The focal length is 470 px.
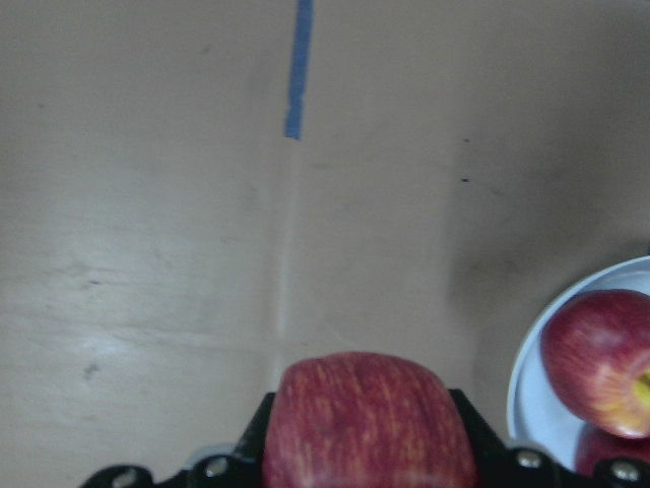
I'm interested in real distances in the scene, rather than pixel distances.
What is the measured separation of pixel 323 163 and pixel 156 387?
181 mm

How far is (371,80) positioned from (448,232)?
100 millimetres

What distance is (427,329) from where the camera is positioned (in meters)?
0.292

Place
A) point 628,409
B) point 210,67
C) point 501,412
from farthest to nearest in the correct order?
point 501,412
point 210,67
point 628,409

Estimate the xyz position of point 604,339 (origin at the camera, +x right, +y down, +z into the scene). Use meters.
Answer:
(0.132, 0.044, 0.222)

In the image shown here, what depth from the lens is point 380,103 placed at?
27.2 cm

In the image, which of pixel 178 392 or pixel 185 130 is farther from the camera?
pixel 178 392

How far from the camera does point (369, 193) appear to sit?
28.2 cm

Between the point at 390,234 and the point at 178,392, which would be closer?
the point at 390,234

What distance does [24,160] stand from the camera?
282 millimetres

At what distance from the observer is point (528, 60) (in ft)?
0.876

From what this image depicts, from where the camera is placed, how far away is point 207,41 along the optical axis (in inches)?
10.54

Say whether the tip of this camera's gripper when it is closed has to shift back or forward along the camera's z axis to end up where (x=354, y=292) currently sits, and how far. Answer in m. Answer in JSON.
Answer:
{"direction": "forward", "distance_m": 0.132}

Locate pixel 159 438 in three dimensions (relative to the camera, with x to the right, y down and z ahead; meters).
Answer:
(-0.111, 0.129, 0.314)

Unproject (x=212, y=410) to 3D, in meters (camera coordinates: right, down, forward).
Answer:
(-0.075, 0.108, 0.310)

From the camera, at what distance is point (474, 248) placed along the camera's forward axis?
0.932 feet

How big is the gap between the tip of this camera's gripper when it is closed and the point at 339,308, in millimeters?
136

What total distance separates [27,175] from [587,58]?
335 millimetres

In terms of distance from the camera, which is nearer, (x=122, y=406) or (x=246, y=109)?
(x=246, y=109)

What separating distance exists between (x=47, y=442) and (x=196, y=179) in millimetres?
208

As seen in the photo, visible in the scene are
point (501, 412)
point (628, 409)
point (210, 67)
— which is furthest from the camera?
point (501, 412)

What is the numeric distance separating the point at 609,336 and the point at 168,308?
246 mm

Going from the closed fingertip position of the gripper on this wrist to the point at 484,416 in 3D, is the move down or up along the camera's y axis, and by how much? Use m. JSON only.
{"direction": "down", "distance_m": 0.050}

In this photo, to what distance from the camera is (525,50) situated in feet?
0.873

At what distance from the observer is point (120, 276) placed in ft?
0.965

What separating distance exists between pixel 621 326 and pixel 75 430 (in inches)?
13.05

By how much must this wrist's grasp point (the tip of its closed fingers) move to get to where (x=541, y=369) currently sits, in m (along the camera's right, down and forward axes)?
(0.103, 0.009, 0.092)
